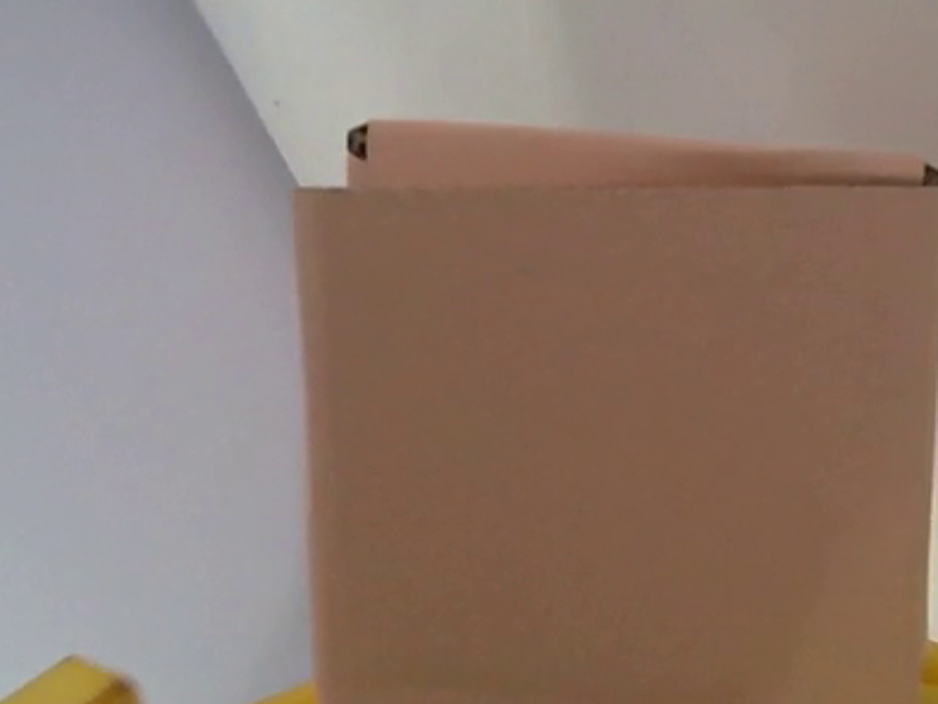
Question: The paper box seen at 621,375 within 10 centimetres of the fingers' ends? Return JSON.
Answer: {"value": true}

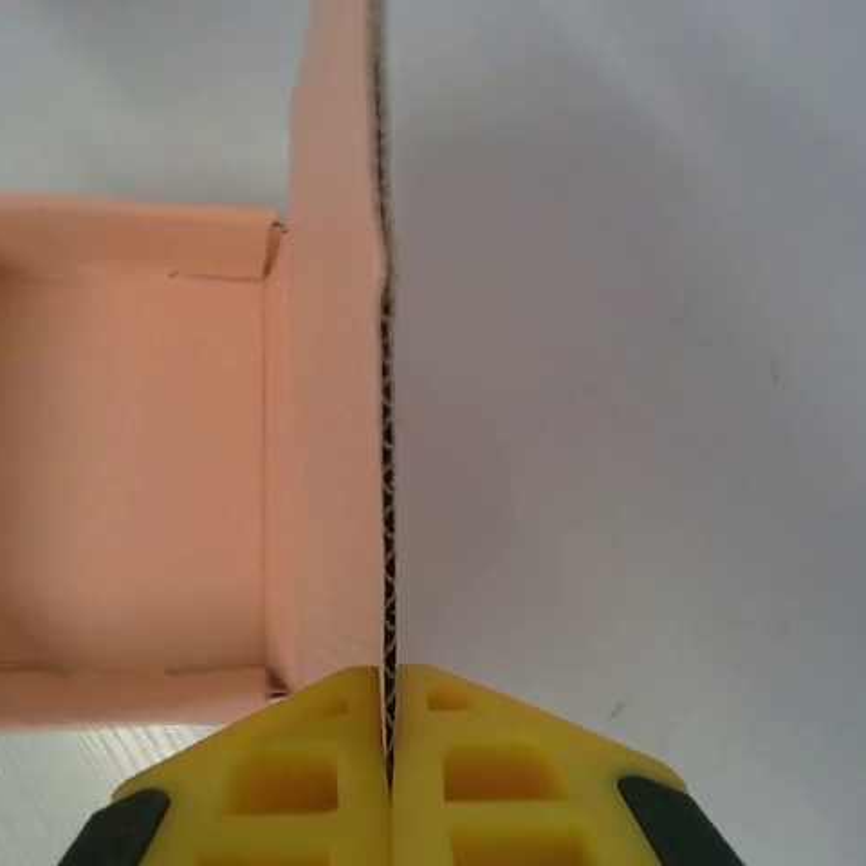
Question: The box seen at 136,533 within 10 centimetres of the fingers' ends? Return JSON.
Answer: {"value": false}

